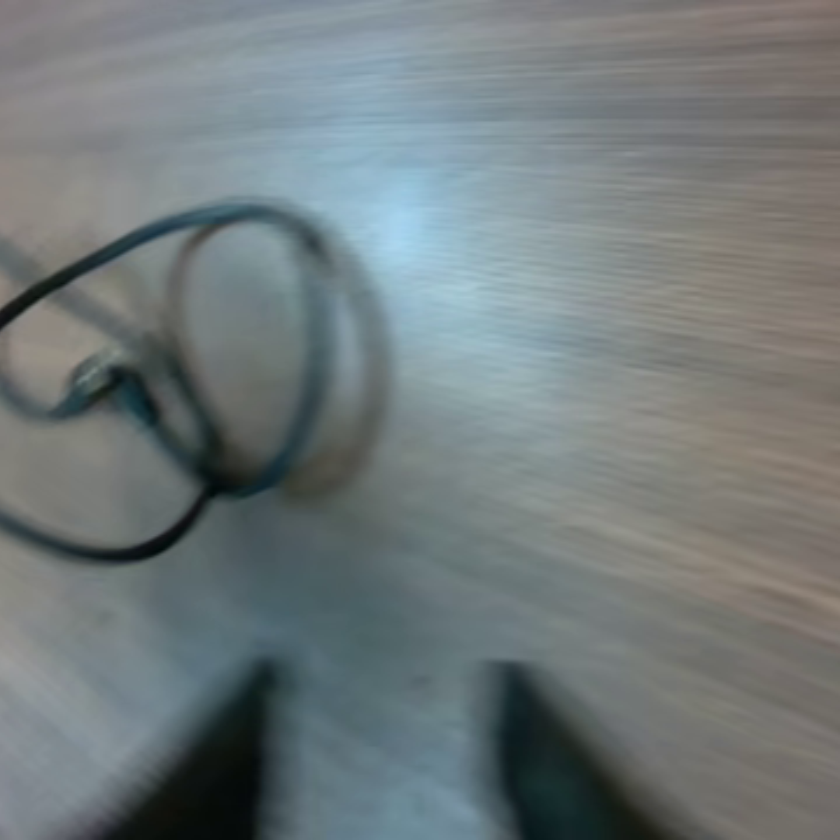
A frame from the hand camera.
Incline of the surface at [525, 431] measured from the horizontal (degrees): 0
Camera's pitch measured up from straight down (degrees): 33
